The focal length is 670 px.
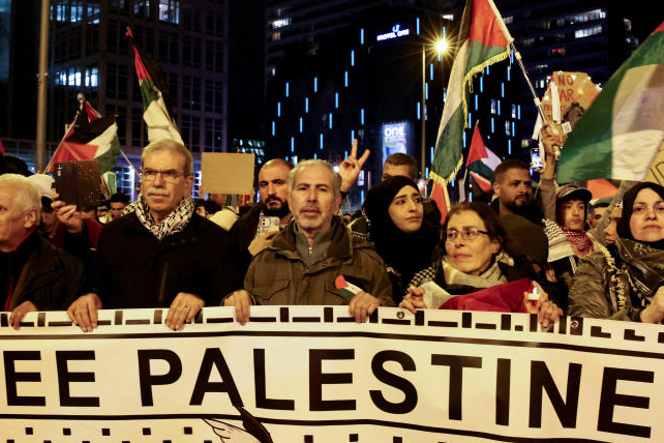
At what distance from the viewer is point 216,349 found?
124 inches

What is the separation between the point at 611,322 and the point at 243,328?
1617mm

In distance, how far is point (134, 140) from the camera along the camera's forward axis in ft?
239

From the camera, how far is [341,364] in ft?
10.3

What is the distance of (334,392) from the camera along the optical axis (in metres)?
3.12

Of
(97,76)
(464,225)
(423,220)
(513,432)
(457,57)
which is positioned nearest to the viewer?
(513,432)

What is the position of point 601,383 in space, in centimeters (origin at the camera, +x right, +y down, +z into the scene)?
(114, 68, 295)

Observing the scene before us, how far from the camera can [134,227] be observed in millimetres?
3633

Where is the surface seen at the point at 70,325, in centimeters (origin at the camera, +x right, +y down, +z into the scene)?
(-126, 50, 316)

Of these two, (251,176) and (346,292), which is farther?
(251,176)

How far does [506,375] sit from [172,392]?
5.01ft

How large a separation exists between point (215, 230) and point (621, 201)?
2231mm

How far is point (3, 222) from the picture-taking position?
11.3 feet

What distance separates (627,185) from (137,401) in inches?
111

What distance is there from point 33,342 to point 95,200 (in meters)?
1.50

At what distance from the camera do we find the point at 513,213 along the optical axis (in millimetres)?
5376

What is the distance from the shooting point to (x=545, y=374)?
299 cm

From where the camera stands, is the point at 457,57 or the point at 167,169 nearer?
the point at 167,169

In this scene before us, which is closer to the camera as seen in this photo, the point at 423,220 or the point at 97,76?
the point at 423,220

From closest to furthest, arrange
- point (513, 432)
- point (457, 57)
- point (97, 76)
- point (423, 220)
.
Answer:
point (513, 432)
point (423, 220)
point (457, 57)
point (97, 76)

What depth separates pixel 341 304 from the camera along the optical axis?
3.34 m

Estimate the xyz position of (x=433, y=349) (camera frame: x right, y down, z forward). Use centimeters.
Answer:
(46, 57, 308)

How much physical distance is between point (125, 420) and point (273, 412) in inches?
27.7
